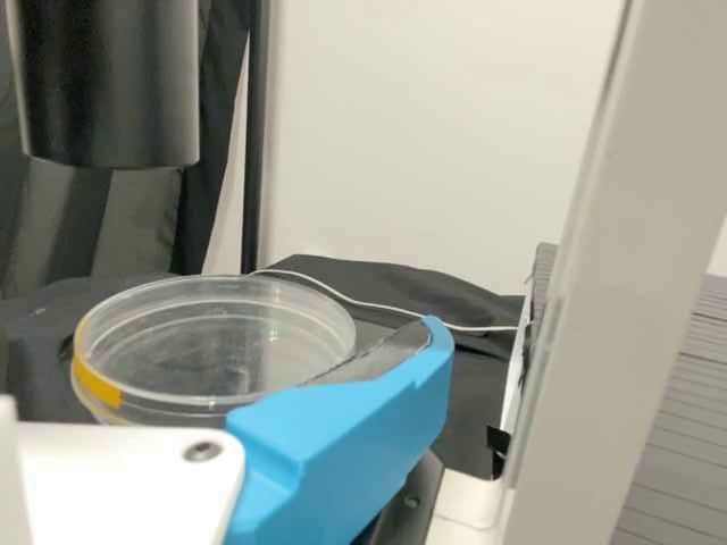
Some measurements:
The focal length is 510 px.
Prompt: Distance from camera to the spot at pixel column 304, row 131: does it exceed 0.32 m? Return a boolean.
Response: True

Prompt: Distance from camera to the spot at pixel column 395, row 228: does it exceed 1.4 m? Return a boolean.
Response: False

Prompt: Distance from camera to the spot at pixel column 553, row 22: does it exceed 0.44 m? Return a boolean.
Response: True

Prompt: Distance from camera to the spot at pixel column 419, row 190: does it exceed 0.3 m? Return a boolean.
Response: True

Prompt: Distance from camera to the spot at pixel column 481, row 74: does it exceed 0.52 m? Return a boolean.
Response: True

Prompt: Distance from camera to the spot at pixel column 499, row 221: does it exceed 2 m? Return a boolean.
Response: False

